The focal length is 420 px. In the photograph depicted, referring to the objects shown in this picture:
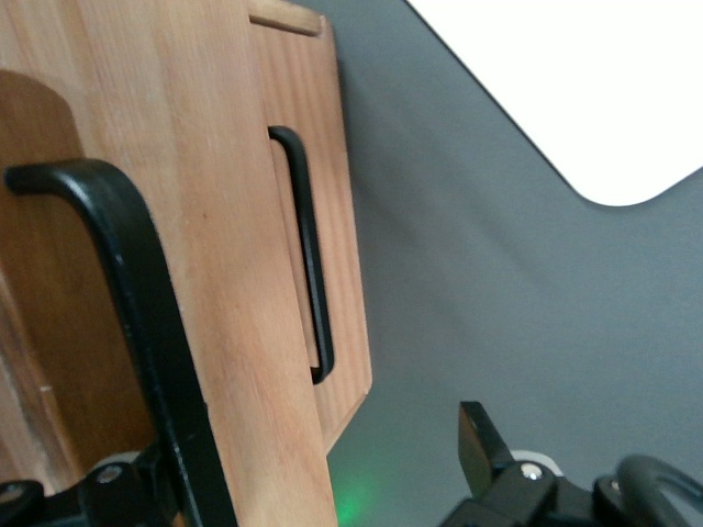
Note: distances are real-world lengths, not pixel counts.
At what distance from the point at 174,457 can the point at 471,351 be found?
12.14 inches

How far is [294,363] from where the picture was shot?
0.686 ft

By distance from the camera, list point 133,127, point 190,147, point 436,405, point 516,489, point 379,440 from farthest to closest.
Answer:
point 379,440
point 436,405
point 190,147
point 133,127
point 516,489

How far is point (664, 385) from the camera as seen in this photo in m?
0.318

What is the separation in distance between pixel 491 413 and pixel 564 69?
0.291 meters

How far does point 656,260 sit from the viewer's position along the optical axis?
0.961ft

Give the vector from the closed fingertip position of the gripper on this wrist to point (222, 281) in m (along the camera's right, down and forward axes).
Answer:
(-0.042, -0.046, 0.009)

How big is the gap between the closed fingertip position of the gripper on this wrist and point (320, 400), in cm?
18.4

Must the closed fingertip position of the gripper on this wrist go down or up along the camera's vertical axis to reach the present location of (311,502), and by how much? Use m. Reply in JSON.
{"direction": "down", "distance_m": 0.074}

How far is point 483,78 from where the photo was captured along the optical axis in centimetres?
29.8

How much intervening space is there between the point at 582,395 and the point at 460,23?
30.5 cm

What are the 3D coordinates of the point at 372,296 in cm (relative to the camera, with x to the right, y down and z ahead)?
(1.6, 3.2, 40.5)

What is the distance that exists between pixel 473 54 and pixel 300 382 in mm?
250

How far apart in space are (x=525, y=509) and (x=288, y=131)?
21.1cm

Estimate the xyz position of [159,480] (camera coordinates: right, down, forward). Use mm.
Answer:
(-51, 56, 108)

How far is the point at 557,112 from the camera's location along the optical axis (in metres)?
0.286

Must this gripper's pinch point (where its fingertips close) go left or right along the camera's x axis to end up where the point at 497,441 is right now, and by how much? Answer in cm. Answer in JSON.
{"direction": "right", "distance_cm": 4.7}

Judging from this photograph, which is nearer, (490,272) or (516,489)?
(516,489)

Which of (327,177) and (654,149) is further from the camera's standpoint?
(327,177)

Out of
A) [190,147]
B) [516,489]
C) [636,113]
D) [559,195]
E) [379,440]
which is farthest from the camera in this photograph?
[379,440]

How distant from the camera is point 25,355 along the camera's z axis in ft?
0.393

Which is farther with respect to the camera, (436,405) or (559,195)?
(436,405)

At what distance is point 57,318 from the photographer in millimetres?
122

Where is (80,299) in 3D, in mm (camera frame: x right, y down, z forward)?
(-81, 10, 123)

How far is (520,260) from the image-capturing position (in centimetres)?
33.4

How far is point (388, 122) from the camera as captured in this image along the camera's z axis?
34.3cm

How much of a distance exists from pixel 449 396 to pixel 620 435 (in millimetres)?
142
